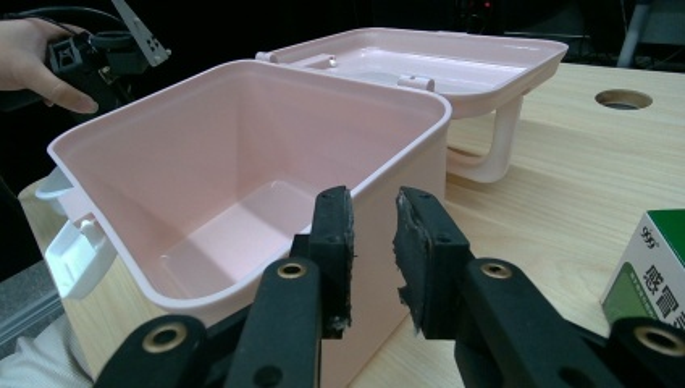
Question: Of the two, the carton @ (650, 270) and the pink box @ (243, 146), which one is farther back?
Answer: the pink box

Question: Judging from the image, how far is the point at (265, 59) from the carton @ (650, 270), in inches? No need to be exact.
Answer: around 11in

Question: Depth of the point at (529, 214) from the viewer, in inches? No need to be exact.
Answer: around 11in

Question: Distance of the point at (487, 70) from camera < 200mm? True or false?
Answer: false

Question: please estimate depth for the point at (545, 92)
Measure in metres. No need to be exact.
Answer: around 0.42m

